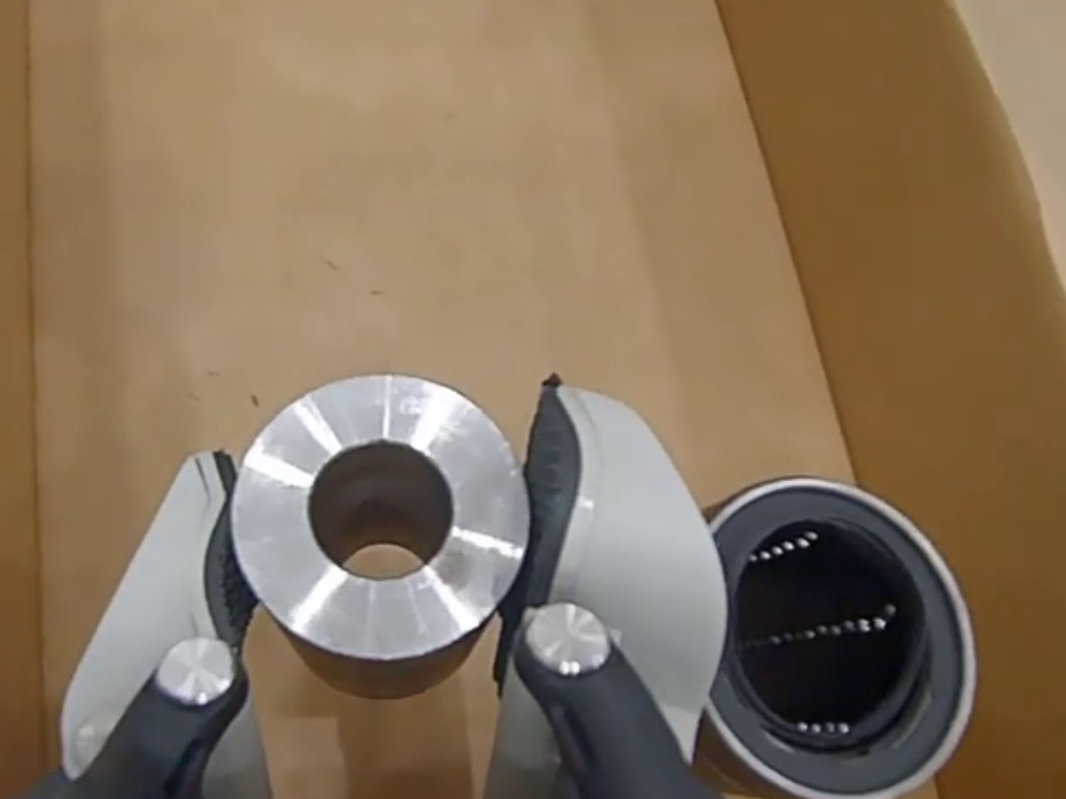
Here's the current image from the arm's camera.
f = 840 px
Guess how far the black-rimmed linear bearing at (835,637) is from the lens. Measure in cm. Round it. 14 cm
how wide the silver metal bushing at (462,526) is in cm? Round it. 4 cm
